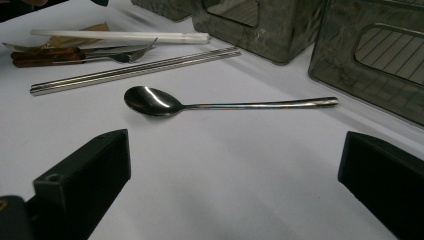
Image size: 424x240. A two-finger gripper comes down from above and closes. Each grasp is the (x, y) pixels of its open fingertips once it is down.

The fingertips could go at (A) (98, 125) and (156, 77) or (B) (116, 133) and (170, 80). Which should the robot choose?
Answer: B

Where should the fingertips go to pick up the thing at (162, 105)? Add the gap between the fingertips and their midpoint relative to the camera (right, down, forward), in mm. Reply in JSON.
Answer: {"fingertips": [[115, 128], [179, 82]], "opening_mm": 74, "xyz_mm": [-58, -15, 202]}

